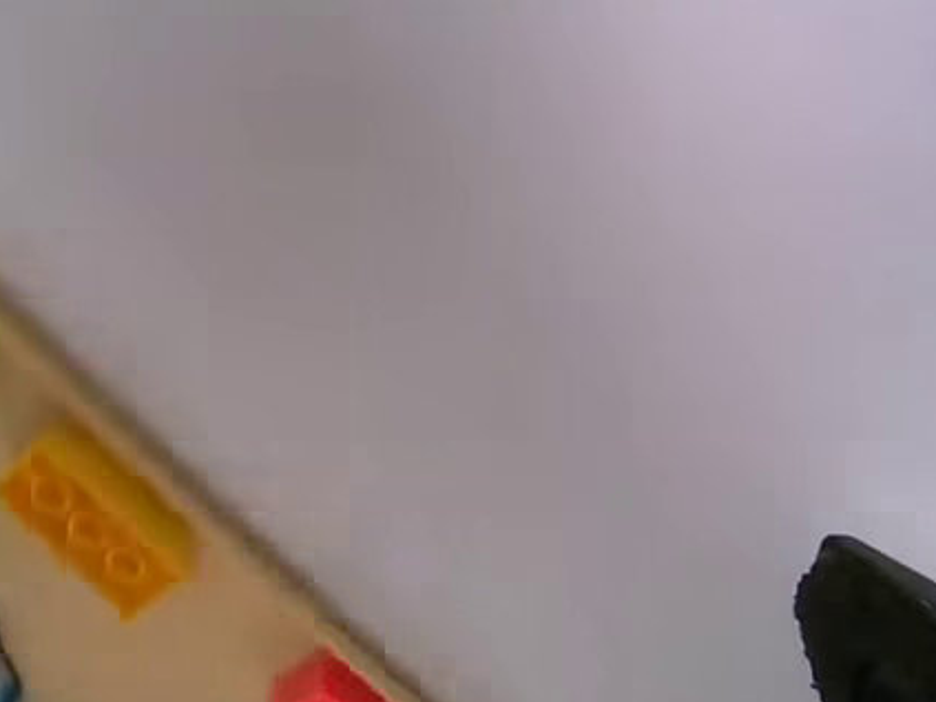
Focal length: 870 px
Prompt: If this photo were cropped to just its right half, would most of the wooden tray at (x=209, y=665) survive the crop? Answer in JSON.
Response: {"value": "no"}

Prompt: In a per-half count of items, which half's total, right or left, does the wooden tray at (x=209, y=665) add to? Answer in JSON.
Response: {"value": "left"}

Prompt: Suppose the picture were reflected as in a mirror. Where would the studded yellow-orange block at (x=100, y=519) sit relative to the gripper, right or left? Answer in JSON.
Response: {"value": "right"}

Prompt: Scanning the gripper left-to-right across the camera view, does it line up with the studded yellow-orange block at (x=100, y=519) before or after crossing where it is now? Answer in JSON.
Response: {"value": "before"}

